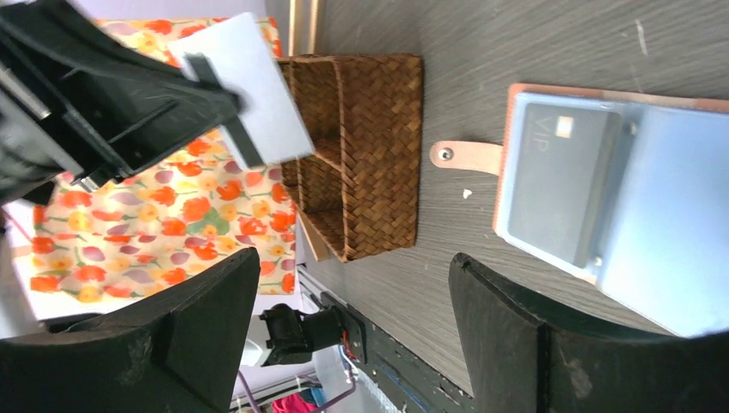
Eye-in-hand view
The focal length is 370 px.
For the VIP card at pixel (560, 181) to line up with the gripper, a person would need to move it in this view to the left.
From the camera's view, the holder at pixel (653, 215) is located, with respect to the hand, on the right.
